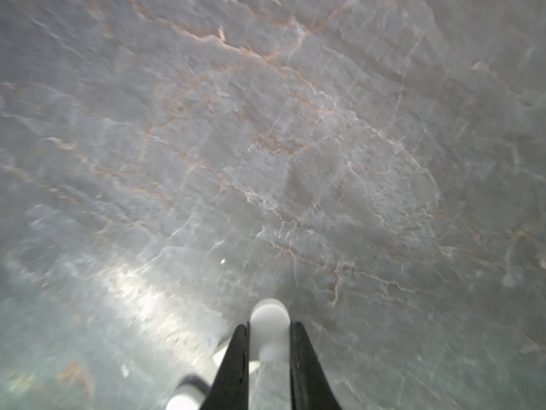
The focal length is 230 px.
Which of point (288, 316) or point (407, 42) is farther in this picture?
point (407, 42)

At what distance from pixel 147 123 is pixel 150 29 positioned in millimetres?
45

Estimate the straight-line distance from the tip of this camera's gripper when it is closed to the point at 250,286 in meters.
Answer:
0.025

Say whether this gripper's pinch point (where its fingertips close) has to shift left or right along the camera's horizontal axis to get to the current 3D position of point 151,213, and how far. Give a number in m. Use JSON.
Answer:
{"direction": "left", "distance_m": 0.061}

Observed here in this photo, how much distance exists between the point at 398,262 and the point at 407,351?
0.041m

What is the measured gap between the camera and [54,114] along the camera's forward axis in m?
0.115

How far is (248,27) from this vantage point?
11.6cm

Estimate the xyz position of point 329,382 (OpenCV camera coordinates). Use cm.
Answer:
(2.8, 8.2, 11.5)

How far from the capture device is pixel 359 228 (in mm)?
115

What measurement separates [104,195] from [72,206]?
17 millimetres

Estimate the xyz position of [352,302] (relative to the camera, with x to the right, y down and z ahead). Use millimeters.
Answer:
(40, 45, 115)

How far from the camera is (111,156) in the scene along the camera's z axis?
115mm

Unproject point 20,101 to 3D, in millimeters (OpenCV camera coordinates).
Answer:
(-130, -50, 115)

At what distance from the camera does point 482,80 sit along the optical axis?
0.116 m

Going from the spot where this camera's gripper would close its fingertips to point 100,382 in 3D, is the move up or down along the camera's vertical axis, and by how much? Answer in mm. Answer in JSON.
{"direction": "down", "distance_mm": 34}

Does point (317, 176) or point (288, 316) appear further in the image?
point (317, 176)

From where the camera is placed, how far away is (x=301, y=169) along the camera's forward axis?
116mm

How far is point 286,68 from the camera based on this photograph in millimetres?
116

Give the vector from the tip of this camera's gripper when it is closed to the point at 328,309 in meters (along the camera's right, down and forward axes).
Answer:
(0.029, -0.002, 0.020)

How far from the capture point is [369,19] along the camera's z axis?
0.380 ft

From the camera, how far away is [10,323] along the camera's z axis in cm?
11.5

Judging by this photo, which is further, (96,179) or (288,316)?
(96,179)

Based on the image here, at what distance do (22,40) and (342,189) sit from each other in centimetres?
17.9

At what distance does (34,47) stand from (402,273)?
0.710 feet

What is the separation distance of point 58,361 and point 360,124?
0.190m
